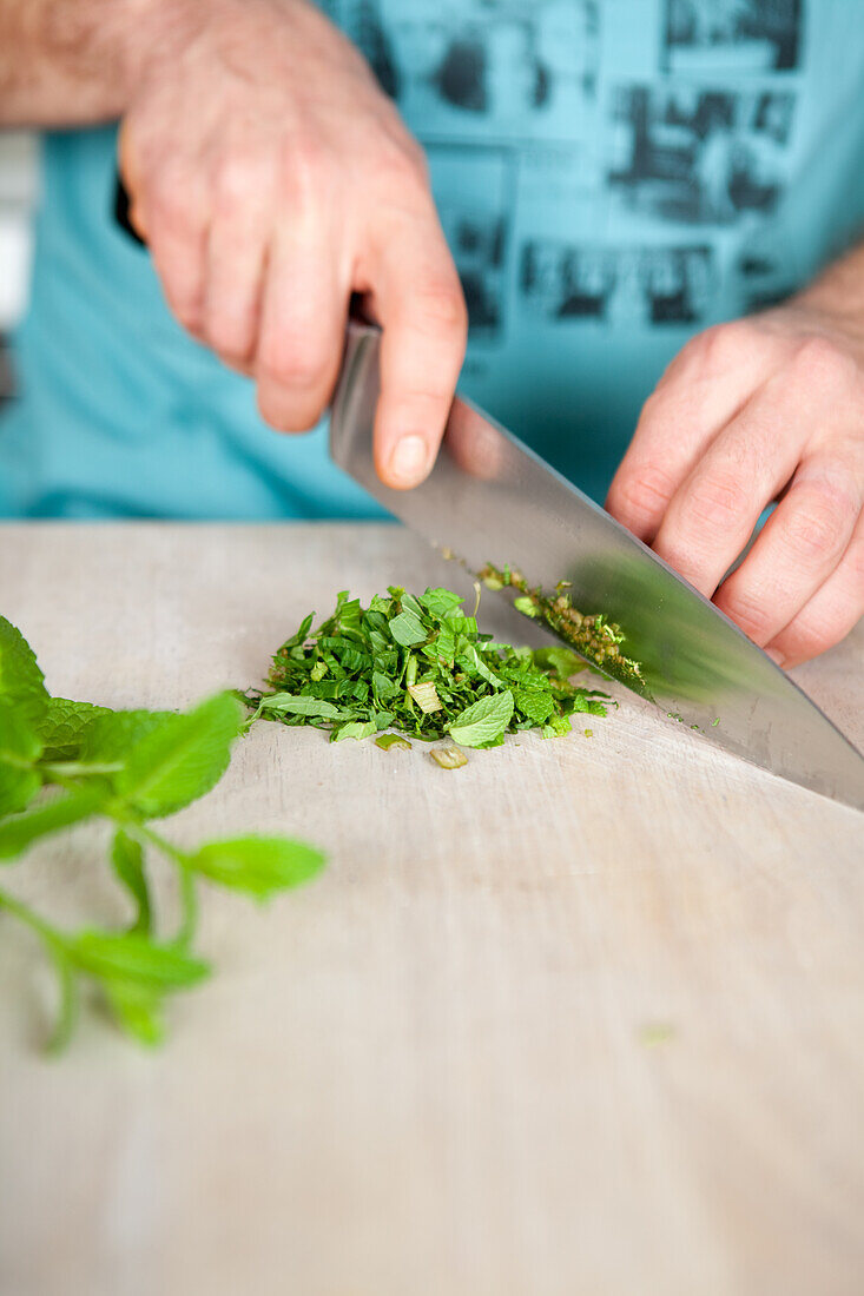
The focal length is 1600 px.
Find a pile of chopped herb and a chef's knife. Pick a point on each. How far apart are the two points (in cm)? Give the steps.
Pile of chopped herb: pixel (420, 676), depth ~ 42.4 cm
Chef's knife: pixel (597, 569), depth ~ 43.8 cm
Difference across the image ~ 5.7 cm
Depth difference = 43.8 - 42.4 = 1.4 cm
Total distance = sqrt(difference across the image**2 + depth difference**2) = sqrt(5.7**2 + 1.4**2) = 5.9 cm
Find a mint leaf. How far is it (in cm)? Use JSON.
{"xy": [136, 961], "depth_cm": 31.0}
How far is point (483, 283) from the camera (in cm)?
59.9
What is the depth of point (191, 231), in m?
0.498
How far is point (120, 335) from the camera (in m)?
0.601
